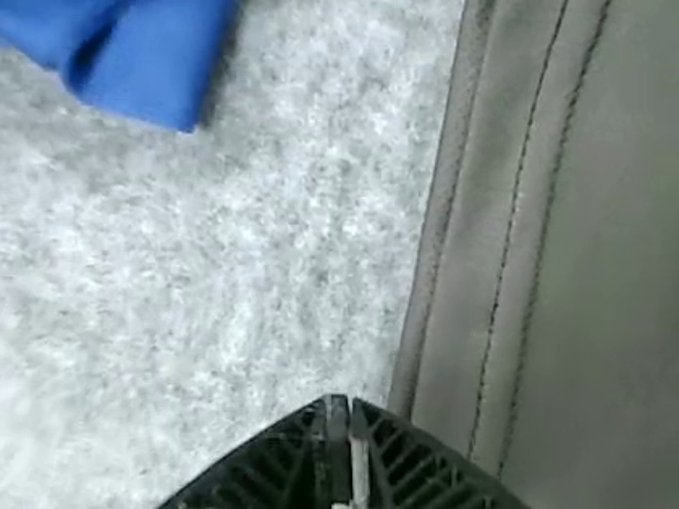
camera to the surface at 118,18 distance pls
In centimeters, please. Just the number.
13.1
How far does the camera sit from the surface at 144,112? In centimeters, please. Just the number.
13.3
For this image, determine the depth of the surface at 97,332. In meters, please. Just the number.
0.143
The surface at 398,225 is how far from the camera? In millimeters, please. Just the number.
138
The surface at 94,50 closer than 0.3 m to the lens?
Yes.
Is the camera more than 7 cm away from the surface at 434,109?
Yes.
